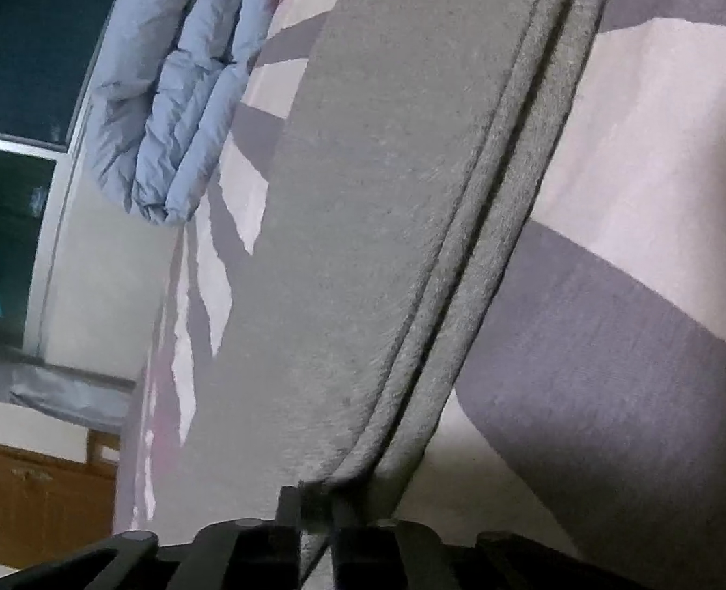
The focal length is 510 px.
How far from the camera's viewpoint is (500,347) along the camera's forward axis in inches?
4.66

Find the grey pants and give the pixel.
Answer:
(355, 248)

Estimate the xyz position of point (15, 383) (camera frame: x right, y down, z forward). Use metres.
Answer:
(-1.258, 0.277, 1.507)

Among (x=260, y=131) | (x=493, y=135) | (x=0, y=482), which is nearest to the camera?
(x=493, y=135)

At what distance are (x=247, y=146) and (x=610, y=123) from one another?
0.44 m

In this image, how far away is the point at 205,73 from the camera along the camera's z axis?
29.11 inches

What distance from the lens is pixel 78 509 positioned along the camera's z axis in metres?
1.79

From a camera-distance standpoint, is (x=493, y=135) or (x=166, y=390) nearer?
(x=493, y=135)

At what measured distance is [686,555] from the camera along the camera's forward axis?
2.51 inches

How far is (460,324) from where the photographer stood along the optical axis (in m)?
0.13

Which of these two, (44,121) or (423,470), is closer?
(423,470)

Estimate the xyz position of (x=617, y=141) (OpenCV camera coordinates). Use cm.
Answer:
(5.4, -3.5, 9.6)

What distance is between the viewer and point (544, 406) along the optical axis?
0.10 m

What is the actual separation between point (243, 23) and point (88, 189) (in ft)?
3.54

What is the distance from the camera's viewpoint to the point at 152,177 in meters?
0.79

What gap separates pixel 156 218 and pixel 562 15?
811mm

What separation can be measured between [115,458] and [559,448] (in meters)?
2.10

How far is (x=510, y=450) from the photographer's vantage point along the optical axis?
108mm
